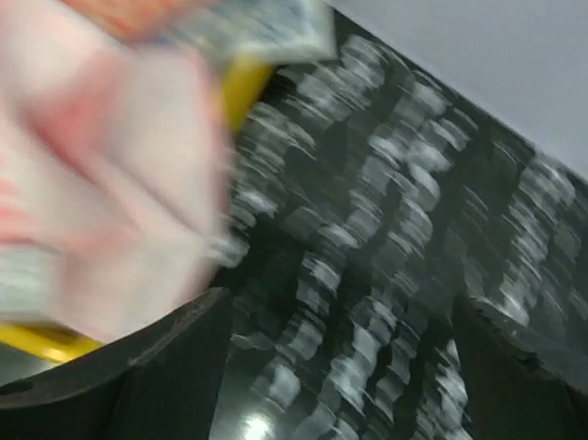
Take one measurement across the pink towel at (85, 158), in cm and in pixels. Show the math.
Actual span ~ 18.6 cm
Endpoints: (85, 20), (85, 333)
Span in pixels = 333 - 20 = 313 px
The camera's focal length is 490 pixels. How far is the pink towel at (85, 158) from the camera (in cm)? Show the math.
Depth = focal length * actual span / span in pixels = 490 * 18.6 / 313 = 29.1 cm
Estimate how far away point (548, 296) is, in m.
0.508
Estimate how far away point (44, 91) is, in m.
0.259
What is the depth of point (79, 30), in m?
0.270
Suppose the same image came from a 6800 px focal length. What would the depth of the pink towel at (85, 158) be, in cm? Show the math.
Depth = focal length * actual span / span in pixels = 6800 * 18.6 / 313 = 404.1 cm
